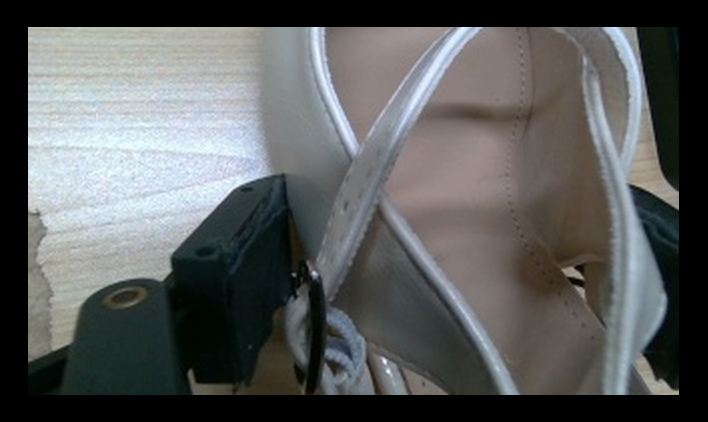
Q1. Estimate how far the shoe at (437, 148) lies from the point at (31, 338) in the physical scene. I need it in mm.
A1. 105 mm.

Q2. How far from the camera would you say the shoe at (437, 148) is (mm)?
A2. 108 mm.

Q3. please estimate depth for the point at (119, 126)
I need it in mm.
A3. 111 mm.

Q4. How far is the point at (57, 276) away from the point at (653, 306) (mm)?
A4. 125 mm.

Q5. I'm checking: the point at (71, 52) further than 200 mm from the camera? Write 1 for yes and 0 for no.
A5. 0

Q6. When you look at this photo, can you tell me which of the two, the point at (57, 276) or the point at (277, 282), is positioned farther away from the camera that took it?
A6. The point at (57, 276).

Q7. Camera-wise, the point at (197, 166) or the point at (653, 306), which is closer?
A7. The point at (653, 306).

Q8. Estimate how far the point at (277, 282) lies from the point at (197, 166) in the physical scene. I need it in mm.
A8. 45 mm.

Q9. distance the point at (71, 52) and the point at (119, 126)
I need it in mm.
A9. 21 mm.

